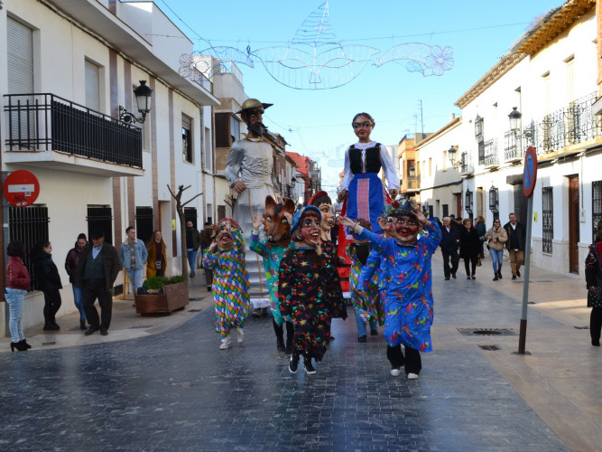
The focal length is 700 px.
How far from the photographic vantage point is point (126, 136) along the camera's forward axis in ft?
51.0

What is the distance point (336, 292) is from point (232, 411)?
1730 millimetres

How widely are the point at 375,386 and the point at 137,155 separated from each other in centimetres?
1098

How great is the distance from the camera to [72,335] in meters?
11.0

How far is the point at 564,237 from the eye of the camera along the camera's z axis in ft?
63.9

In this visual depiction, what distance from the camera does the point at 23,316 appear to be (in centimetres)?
1168

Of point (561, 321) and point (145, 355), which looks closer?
point (145, 355)

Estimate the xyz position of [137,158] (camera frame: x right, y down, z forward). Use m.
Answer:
(-3.75, -1.54, 16.16)

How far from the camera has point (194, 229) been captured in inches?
833

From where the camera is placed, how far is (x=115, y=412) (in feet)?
20.3

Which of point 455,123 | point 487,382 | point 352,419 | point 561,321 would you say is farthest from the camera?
point 455,123

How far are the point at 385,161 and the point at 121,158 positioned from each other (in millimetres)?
7394

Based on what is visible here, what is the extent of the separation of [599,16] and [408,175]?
42.5 metres

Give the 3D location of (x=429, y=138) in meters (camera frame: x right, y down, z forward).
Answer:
(8.35, -5.67, 45.09)

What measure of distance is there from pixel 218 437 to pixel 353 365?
2563mm

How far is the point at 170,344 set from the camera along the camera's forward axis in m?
9.65

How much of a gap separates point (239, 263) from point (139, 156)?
8.28 m

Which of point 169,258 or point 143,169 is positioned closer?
point 143,169

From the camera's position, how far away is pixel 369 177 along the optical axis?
31.7 ft

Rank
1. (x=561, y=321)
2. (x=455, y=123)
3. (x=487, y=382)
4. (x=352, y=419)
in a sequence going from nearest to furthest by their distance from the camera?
(x=352, y=419), (x=487, y=382), (x=561, y=321), (x=455, y=123)

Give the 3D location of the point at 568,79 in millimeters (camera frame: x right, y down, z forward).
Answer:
(7582, -4164, 19505)

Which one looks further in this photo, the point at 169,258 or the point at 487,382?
the point at 169,258

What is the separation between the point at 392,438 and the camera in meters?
5.14
